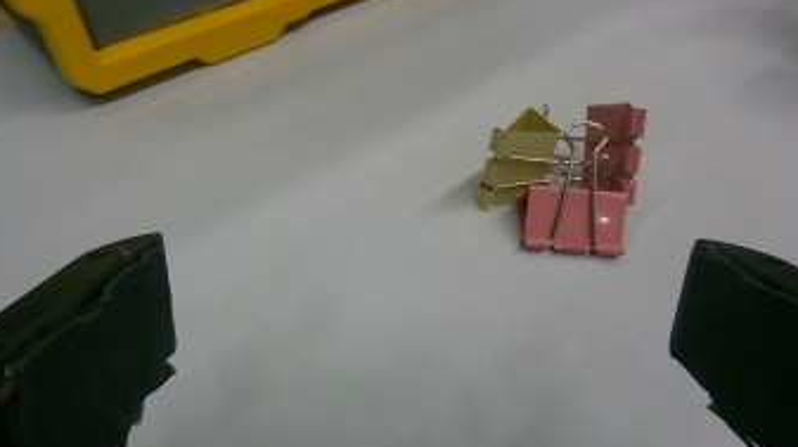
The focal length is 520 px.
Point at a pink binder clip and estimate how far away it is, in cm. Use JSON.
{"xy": [574, 209], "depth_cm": 22.0}
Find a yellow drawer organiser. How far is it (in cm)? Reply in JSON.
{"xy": [136, 13], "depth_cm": 28.1}
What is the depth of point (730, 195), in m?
0.25
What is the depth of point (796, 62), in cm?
33.7
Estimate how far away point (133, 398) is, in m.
0.08
